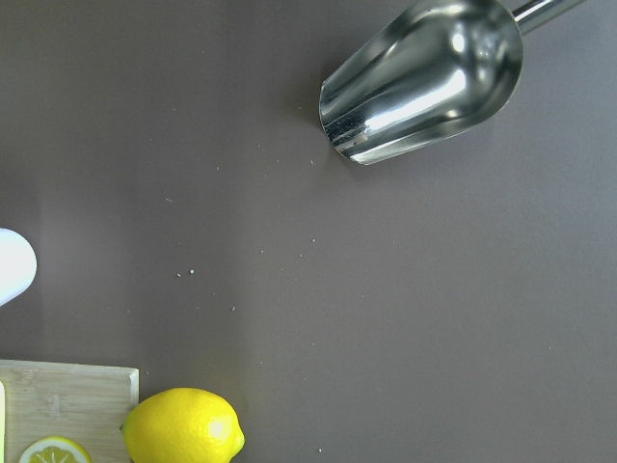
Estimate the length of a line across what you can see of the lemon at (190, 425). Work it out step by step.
Real size ≈ 8.7 cm
Edges: (123, 425), (239, 425)
Size in the image = 239 - 123 = 116 px
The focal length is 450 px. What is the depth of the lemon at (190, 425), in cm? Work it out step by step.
Depth = focal length * real size / size in the image = 450 * 8.7 / 116 = 33.7 cm
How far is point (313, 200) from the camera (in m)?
0.361
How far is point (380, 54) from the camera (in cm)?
32.2
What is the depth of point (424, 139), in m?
0.332
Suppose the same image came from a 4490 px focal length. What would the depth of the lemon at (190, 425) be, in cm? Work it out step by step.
Depth = focal length * real size / size in the image = 4490 * 8.7 / 116 = 336.8 cm
